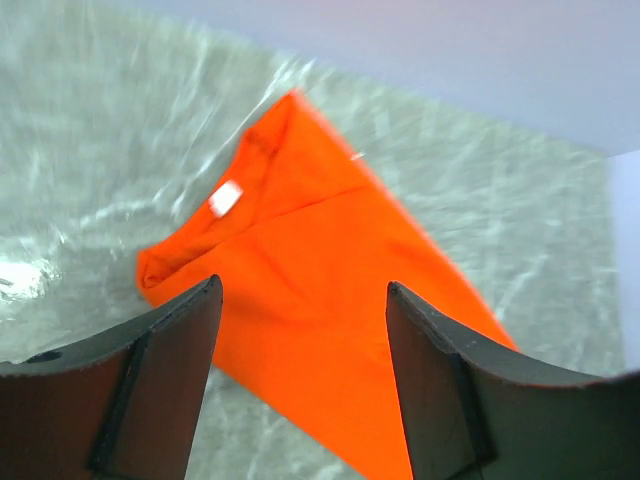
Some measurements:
how much further does the gripper need to advance to be level with the small white neck label
In cm, please.
=> 15.0 cm
Looking at this frame, should the TCP go left to align with the small white neck label? (yes/no)
=> yes
fingers to the orange fabric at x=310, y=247 how far
In cm, please.
=> 20.2 cm
